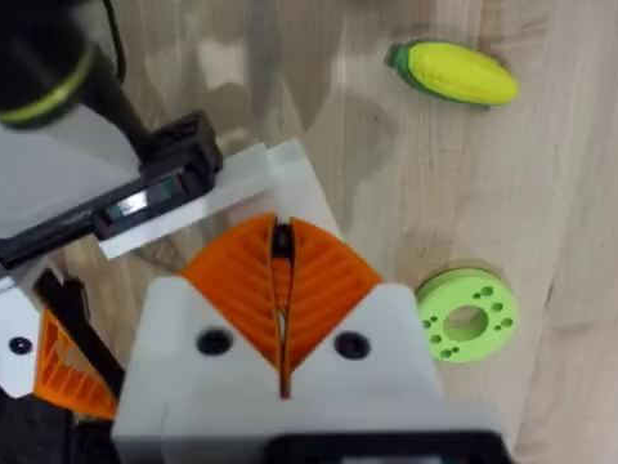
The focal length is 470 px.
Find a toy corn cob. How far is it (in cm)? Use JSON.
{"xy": [453, 71], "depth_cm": 30.7}
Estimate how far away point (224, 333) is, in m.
0.143
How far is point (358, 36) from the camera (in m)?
0.329
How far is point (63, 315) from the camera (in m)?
0.217
